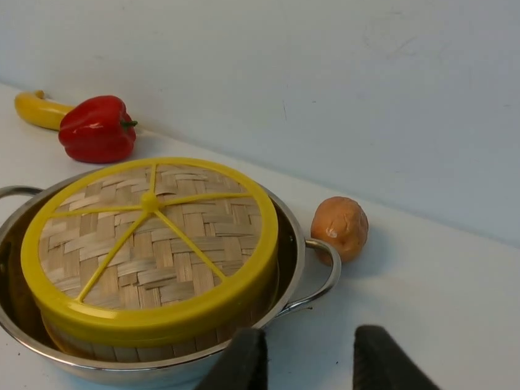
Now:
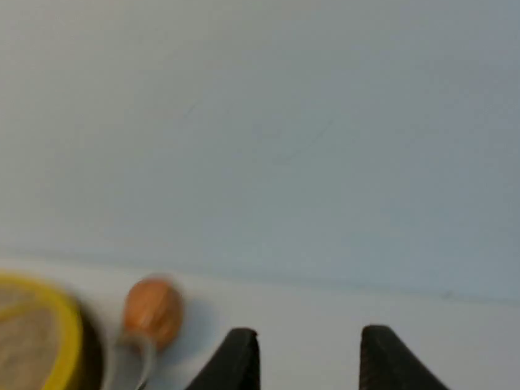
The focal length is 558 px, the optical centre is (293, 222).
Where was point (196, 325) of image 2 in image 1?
[375, 250]
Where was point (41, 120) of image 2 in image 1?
[272, 26]
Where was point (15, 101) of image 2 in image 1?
[253, 4]
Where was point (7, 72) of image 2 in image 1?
out of view
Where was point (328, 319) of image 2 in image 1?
[512, 277]
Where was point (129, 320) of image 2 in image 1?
[317, 229]
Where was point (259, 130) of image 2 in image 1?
[487, 64]
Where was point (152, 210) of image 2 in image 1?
[354, 131]
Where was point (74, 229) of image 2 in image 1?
[278, 137]
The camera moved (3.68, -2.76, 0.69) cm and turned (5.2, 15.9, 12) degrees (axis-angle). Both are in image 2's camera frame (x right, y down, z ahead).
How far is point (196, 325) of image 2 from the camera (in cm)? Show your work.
Same point in image 1: (375, 250)
Lens distortion: small
Without the rotation = (375, 250) rotated by (-5.2, -15.9, -12) degrees = (230, 299)
Disparity in x = 230 - 196 = 34 px
Pixels from centre = 230 - 293 = -63 px
Depth = (focal length × move right - pixels from centre × move ahead) / disparity = (558 × 3.68 - (-63) × 0.69) / 34 = (2053.44 - (-43.47)) / 34 = 2096.91 / 34 = 61.7 cm
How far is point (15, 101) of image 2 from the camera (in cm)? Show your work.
Same point in image 1: (253, 4)
Lens distortion: small
Without the rotation = (253, 4) rotated by (-5.2, -15.9, -12) degrees = (52, 77)
Disparity in x = 52 - 15 = 37 px
Pixels from centre = 52 - 293 = -241 px
Depth = (focal length × move right - pixels from centre × move ahead) / disparity = (558 × 3.68 - (-241) × 0.69) / 37 = (2053.44 - (-166.29)) / 37 = 2219.73 / 37 = 60.0 cm
